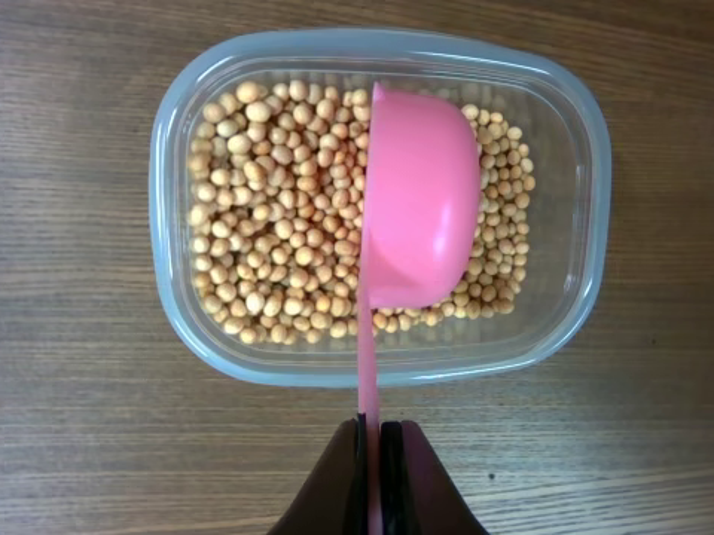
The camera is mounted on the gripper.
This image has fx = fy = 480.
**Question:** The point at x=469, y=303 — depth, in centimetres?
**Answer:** 20.8 cm, roughly.

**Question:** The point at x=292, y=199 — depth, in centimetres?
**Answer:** 18.0 cm, roughly.

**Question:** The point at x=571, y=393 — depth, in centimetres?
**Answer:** 27.0 cm, roughly.

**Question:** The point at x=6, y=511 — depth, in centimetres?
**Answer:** 23.0 cm, roughly.

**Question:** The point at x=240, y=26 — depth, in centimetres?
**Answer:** 21.3 cm, roughly.

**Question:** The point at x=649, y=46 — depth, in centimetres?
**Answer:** 24.5 cm, roughly.

